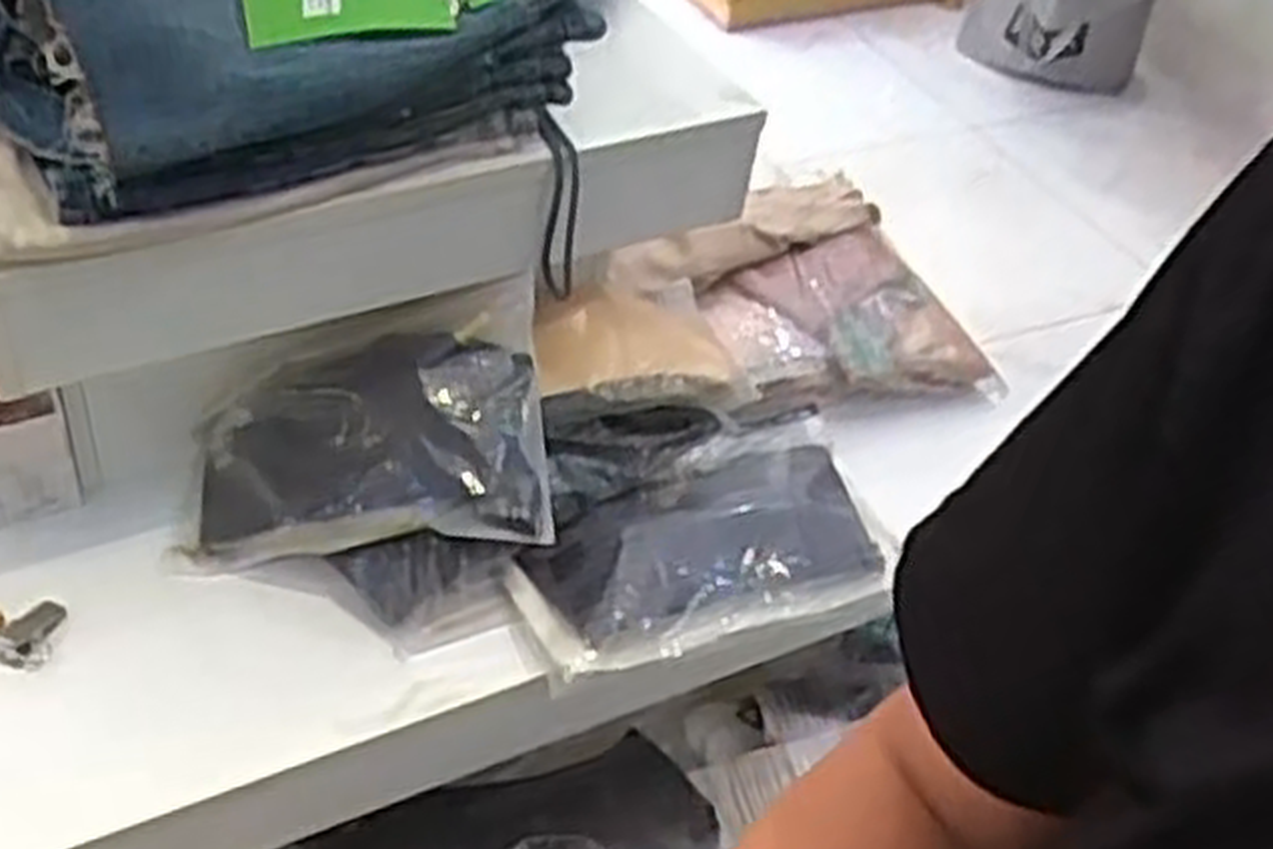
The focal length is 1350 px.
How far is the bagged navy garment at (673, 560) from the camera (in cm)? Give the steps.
Opposite edges: (525, 621), (860, 509)
True size ≈ 28.4 cm
Size in the image = sqrt((860 - 525)^2 + (621 - 509)^2) = 353 px
Distance = focal length * true size / size in the image = 1350 * 28.4 / 353 = 108.6 cm
